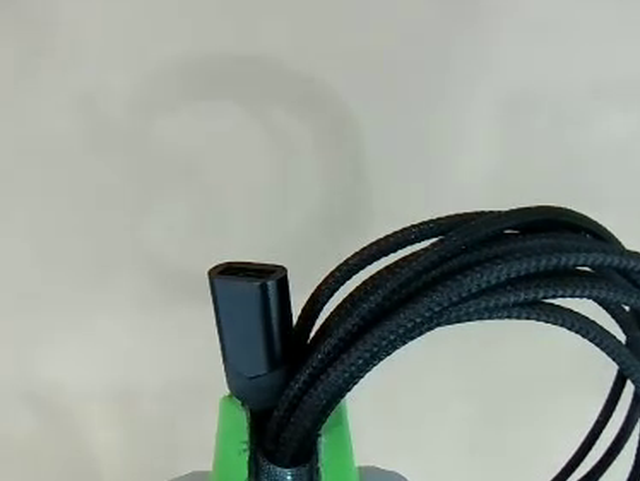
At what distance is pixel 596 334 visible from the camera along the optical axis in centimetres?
14.0

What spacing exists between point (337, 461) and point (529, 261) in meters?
0.058

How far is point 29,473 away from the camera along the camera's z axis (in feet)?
1.098

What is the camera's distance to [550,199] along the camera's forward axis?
305 mm

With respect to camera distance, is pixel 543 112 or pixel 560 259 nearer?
pixel 560 259

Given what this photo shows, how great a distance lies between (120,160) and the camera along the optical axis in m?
0.283

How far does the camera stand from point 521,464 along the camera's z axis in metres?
0.358

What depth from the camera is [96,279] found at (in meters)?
0.300

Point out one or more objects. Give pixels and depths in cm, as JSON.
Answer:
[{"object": "black connector", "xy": [248, 315], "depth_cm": 12.6}]

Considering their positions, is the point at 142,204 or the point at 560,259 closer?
the point at 560,259

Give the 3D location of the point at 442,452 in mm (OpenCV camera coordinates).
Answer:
(74, 125, 349)

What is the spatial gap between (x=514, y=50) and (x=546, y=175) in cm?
6.5

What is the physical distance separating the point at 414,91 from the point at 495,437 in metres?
0.206

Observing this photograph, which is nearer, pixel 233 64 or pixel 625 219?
pixel 233 64

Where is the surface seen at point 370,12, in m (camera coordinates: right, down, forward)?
(0.024, -0.104, 0.271)

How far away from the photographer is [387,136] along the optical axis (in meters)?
0.290

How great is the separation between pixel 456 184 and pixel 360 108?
0.060 meters

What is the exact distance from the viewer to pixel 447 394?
0.336 m
